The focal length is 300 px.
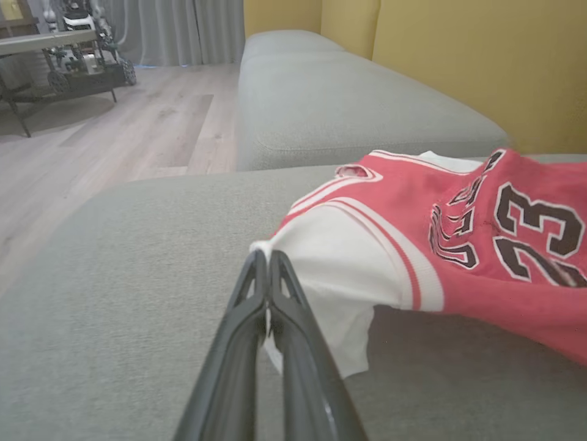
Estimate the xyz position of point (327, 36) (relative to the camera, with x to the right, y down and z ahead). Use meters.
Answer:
(0.221, -1.219, 1.956)

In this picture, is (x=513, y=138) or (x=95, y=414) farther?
(x=513, y=138)

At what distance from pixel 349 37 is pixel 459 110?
1.139 metres

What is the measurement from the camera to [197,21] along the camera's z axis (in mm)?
2609

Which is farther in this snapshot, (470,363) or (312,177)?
(312,177)

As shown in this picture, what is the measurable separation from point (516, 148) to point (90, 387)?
795 mm

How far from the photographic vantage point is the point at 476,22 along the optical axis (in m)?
0.732

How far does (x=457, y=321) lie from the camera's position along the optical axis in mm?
223

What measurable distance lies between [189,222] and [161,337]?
134 mm

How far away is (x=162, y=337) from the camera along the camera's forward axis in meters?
0.207

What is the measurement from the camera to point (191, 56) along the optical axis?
2759 mm

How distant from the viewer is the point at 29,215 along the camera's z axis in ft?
2.924

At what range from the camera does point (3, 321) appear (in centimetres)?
22.1

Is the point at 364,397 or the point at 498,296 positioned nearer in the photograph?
the point at 498,296

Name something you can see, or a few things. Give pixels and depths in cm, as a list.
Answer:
- garment (523,263): 20.4 cm
- side table (21,46): 122.5 cm

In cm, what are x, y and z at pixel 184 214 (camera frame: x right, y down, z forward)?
(-12.4, -0.7, 32.6)

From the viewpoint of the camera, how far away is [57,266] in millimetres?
269

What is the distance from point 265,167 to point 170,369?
436 millimetres
